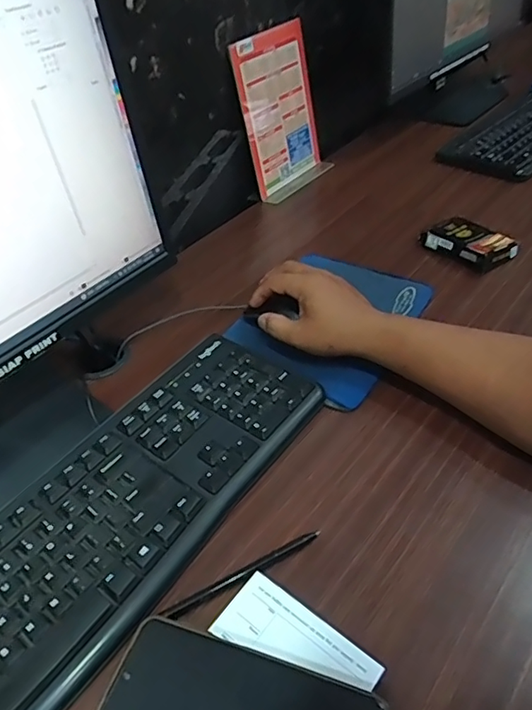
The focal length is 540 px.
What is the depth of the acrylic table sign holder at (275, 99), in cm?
80.1
